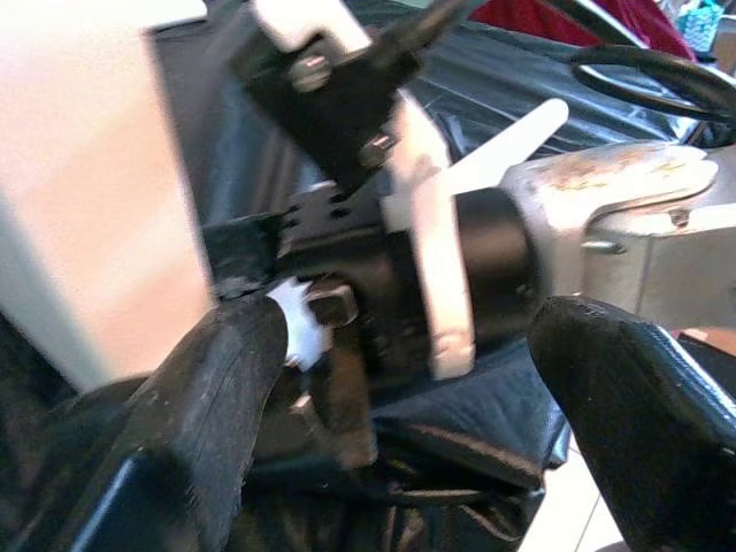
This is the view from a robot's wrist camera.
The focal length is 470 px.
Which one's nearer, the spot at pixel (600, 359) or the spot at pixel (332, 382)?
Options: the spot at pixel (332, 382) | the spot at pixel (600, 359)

the spot at pixel (600, 359)

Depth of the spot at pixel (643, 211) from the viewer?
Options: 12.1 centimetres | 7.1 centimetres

12.1 centimetres

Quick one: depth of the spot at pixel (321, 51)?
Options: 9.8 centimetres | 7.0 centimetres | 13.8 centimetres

9.8 centimetres

